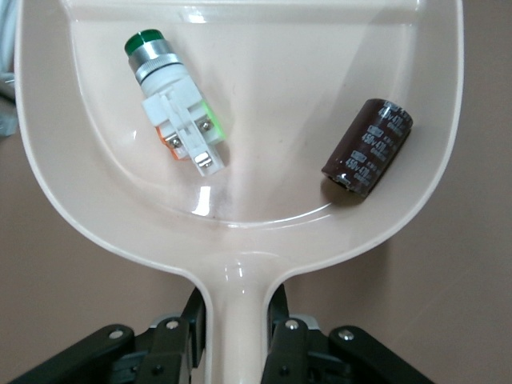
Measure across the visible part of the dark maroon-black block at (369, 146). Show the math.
True size ≈ 3.4 cm
Edges: (346, 131), (392, 161)
Apparent size = √((392 − 346)² + (161 − 131)²) = 55 px
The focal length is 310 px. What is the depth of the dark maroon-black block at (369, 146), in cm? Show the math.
Distance = focal length × true size ÷ apparent size = 310 × 3.4 ÷ 55 = 19.2 cm
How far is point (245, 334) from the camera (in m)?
0.137
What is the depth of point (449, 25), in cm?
17.2
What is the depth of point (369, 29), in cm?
19.5
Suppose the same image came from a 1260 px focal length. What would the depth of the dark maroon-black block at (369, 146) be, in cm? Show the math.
Distance = focal length × true size ÷ apparent size = 1260 × 3.4 ÷ 55 = 77.9 cm
